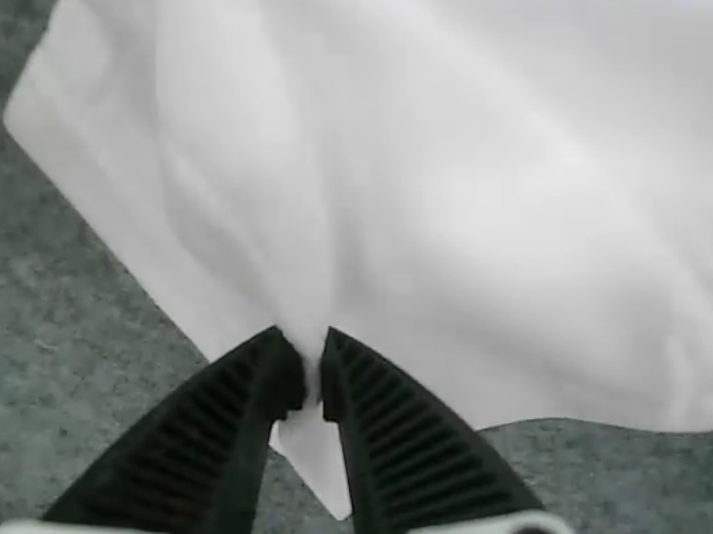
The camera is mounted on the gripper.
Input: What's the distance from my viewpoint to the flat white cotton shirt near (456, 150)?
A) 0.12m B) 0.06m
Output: A) 0.12m
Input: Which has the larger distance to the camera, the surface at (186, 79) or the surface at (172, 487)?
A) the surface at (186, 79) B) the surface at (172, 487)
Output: A) the surface at (186, 79)
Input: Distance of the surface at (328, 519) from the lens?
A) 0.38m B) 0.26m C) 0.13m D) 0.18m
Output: D) 0.18m
